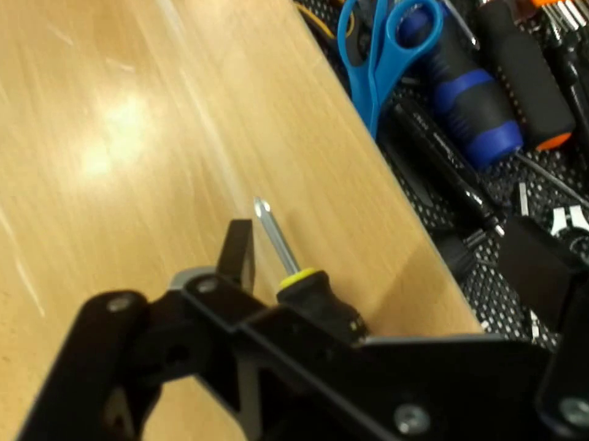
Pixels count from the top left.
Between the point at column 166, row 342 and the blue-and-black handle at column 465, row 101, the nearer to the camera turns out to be the point at column 166, row 342.
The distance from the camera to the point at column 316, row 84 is 21.8 centimeters.
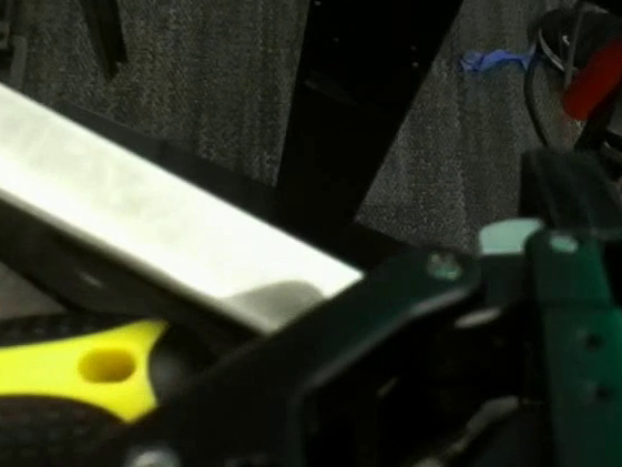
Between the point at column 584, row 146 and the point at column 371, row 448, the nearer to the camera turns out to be the point at column 371, row 448.
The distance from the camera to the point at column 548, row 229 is 13.0 centimeters.
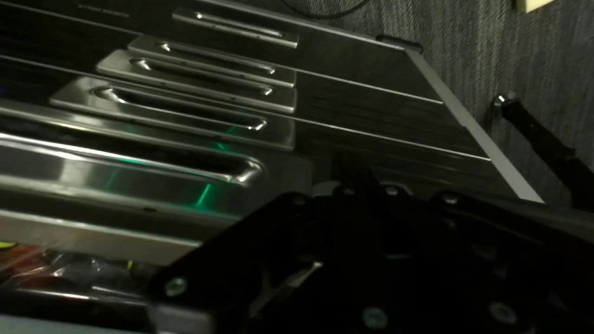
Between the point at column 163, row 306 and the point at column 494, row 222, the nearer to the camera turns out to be the point at column 163, row 306.
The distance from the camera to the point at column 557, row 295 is 9.1 centimeters.
